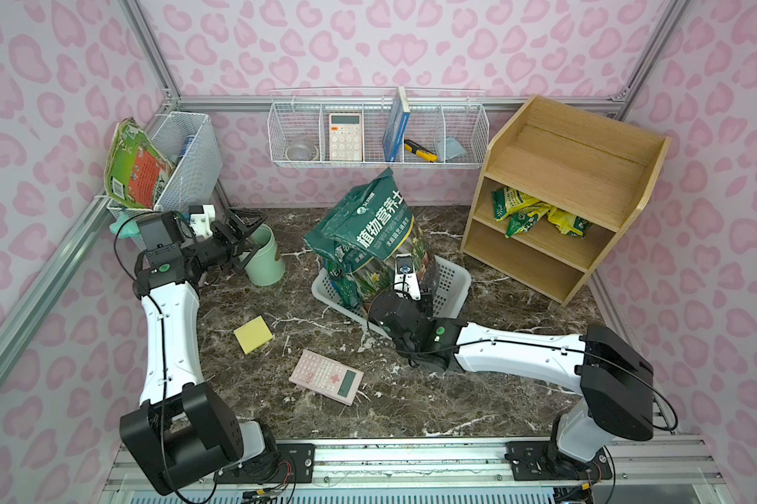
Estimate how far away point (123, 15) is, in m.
0.784
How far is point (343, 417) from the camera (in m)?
0.812
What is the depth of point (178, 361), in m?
0.441
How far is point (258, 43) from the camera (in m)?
0.875
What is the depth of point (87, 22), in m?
0.694
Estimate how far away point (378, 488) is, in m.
0.725
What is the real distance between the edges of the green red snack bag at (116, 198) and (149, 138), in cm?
16.3
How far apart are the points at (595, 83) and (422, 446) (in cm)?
99.9
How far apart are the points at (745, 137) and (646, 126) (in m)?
0.258
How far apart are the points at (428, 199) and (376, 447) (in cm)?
77.6
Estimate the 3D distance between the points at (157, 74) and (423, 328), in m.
0.872
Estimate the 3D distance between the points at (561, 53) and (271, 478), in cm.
116.8
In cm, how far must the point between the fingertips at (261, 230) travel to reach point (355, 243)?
20.1
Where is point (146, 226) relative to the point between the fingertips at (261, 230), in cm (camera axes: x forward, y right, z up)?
-18.9, -12.2, 0.6
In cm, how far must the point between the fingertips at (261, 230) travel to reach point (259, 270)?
27.3
